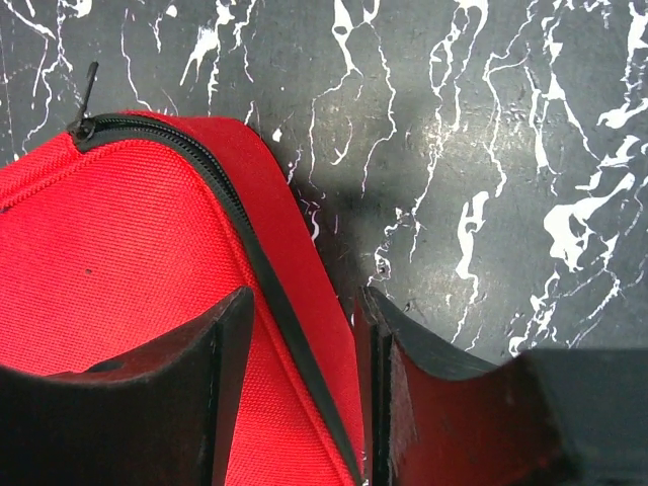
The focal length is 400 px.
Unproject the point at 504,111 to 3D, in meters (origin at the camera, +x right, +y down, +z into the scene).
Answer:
(0.096, -0.072, 0.210)

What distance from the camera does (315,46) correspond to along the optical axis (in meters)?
0.216

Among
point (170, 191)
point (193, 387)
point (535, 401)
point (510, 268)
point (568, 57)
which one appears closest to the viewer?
point (535, 401)

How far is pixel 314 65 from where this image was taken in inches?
8.63

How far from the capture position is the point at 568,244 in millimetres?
224

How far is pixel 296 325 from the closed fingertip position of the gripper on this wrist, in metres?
0.022

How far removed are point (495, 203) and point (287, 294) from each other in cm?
13.1

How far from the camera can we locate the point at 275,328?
0.516ft

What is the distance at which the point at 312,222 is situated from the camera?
0.800ft

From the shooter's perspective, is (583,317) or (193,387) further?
(583,317)

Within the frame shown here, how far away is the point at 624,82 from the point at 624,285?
11.0 cm

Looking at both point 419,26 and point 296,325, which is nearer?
point 296,325

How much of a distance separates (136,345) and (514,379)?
163 mm

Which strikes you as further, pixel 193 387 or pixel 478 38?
pixel 478 38

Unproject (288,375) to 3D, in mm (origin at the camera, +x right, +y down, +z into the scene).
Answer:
(-15, 51, 159)

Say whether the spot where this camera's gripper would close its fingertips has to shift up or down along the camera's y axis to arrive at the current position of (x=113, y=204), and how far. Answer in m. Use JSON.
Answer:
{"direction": "up", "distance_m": 0.033}

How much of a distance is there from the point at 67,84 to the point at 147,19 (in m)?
0.067

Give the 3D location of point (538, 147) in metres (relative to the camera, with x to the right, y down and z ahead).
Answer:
(0.115, -0.053, 0.212)

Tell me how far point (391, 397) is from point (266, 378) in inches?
3.36

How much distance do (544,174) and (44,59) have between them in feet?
0.995

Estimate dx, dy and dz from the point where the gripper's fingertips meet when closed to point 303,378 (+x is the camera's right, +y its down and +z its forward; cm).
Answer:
(-0.1, 3.7, 1.3)

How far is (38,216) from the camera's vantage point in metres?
0.164

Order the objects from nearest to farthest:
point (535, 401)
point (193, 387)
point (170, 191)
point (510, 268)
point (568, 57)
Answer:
1. point (535, 401)
2. point (193, 387)
3. point (170, 191)
4. point (568, 57)
5. point (510, 268)

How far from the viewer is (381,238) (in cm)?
24.0

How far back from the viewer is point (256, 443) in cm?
16.4

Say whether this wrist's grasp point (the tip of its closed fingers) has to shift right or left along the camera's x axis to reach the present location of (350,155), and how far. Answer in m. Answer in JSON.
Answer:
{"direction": "right", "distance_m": 0.023}

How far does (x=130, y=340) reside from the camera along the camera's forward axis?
16.6cm
